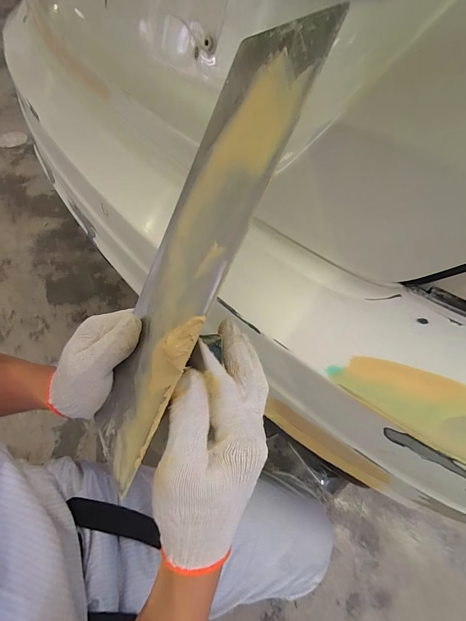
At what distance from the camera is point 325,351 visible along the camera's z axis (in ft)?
1.044

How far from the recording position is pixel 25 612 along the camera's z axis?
0.276m

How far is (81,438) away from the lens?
80.6cm

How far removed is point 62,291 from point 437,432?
41.78 inches

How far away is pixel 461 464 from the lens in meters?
0.286

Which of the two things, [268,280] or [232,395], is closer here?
[232,395]

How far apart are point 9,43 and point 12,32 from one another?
30 mm

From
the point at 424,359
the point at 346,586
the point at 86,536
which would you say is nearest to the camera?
the point at 424,359

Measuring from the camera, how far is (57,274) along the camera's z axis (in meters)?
1.070

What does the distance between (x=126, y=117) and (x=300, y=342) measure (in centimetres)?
40.6

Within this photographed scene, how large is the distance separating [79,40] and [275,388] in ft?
2.038

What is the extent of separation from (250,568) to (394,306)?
1.514ft

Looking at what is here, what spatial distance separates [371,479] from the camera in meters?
0.412

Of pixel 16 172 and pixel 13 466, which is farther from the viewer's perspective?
pixel 16 172

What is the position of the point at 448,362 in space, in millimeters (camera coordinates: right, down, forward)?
(191, 46, 282)

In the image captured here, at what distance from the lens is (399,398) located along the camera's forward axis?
0.296 m

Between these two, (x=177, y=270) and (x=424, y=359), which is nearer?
(x=177, y=270)

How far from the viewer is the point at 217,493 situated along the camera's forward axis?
0.656ft

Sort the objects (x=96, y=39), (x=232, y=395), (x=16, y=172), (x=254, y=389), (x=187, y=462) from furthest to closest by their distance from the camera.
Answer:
(x=16, y=172), (x=96, y=39), (x=254, y=389), (x=232, y=395), (x=187, y=462)

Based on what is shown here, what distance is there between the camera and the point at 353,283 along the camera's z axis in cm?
31.4

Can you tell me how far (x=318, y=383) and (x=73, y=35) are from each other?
25.72 inches

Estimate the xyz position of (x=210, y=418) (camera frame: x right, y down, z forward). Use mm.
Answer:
(-16, 77, 221)

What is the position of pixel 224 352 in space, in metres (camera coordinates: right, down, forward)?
(-0.008, 0.035, 0.263)
